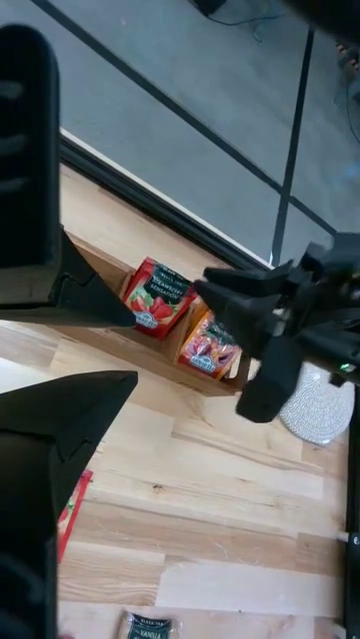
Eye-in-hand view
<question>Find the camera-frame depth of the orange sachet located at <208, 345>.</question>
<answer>346 millimetres</answer>
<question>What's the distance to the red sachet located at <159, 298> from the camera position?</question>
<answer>327 millimetres</answer>
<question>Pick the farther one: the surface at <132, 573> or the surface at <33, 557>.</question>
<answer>the surface at <132, 573></answer>
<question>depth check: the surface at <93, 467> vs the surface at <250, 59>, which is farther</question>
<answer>the surface at <250, 59></answer>
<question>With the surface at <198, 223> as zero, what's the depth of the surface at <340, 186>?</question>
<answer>2078 millimetres</answer>
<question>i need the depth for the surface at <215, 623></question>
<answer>335 millimetres</answer>
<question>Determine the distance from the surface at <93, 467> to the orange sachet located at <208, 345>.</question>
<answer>166 millimetres</answer>
